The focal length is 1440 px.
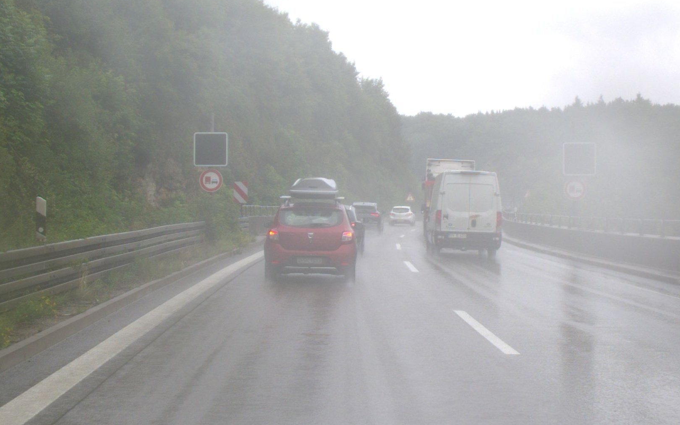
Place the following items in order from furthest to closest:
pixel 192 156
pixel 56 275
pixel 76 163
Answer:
pixel 192 156 > pixel 76 163 > pixel 56 275

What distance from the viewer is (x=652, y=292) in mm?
47412

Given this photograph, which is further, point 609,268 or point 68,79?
point 609,268

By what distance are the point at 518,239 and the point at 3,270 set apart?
3404cm

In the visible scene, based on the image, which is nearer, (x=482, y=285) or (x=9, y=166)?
(x=9, y=166)

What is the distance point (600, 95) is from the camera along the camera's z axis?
47681 millimetres

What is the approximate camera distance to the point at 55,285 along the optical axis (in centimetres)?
1809

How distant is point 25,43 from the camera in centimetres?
3295

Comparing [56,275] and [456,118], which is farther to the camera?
[456,118]

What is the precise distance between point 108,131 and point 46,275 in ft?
62.7

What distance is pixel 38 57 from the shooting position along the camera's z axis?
1286 inches

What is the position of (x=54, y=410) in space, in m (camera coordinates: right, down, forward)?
(-2.05, 1.41, 10.34)

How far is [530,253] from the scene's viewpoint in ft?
158

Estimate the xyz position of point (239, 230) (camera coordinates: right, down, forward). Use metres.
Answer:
(-3.26, 0.59, 46.79)

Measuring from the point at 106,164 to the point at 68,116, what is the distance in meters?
1.58

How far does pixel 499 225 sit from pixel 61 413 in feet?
104

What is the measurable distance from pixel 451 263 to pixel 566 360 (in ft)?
16.3

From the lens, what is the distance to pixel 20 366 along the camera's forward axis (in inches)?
496

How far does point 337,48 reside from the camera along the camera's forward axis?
46.7 meters

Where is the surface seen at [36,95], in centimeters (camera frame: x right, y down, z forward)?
(-686, -261, 3267)

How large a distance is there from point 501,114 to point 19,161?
23702 mm

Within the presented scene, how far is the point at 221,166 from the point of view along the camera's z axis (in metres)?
46.8

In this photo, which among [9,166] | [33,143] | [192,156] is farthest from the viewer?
[192,156]
